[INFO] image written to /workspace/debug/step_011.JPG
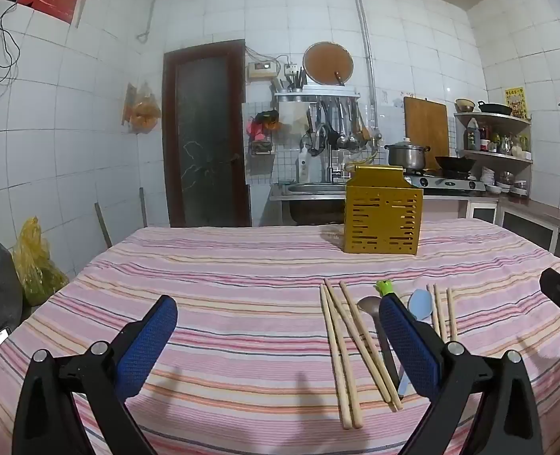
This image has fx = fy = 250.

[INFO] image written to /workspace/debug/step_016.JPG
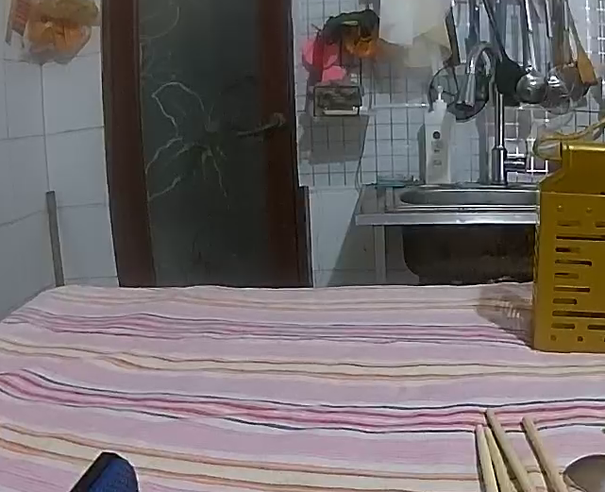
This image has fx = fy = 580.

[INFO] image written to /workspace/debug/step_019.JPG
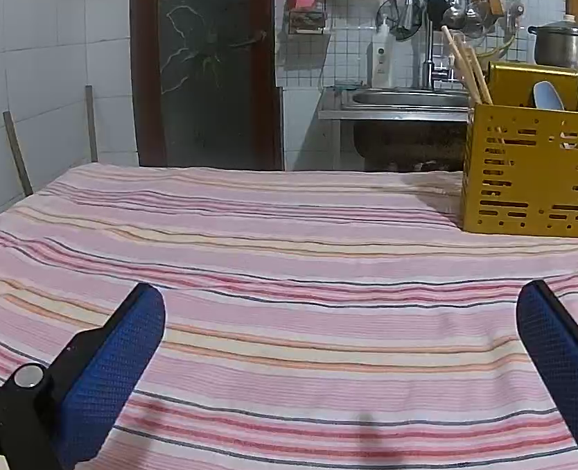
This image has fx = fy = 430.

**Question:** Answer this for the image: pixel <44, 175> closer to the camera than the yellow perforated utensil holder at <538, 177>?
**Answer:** no

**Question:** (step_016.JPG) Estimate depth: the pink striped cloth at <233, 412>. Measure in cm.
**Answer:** The pink striped cloth at <233, 412> sits about 36.6cm away.

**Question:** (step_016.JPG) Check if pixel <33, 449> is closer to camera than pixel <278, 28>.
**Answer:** yes

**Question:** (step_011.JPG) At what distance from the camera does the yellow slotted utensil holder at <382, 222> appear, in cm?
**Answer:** 43.3cm or so.

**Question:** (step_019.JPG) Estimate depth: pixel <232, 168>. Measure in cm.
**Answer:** I'd estimate 180.8cm.

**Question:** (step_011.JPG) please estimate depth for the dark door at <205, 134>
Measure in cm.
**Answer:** It's 165.5cm away.

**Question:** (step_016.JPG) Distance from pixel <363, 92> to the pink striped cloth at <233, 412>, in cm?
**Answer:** Looks like 144.5cm.

